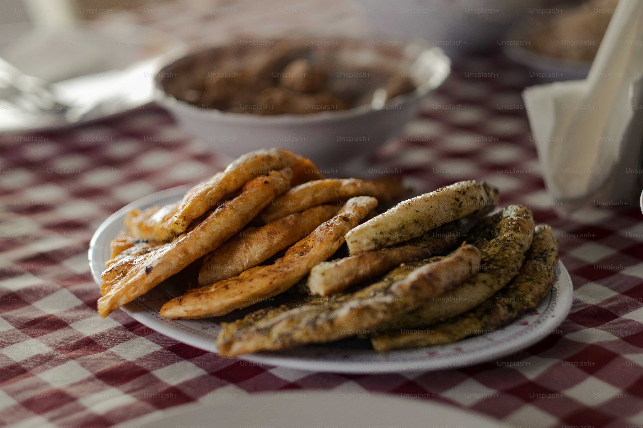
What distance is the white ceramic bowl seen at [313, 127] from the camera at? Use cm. 56.8cm.
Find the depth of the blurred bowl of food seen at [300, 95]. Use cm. Looks like 64.3cm.
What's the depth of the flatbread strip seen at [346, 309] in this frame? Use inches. Roughly 13.8in from the viewpoint.
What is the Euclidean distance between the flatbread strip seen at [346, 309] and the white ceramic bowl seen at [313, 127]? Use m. Close to 0.241m.
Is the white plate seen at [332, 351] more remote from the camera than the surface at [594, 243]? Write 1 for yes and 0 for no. 0
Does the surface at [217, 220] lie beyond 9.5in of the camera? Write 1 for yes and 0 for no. 1
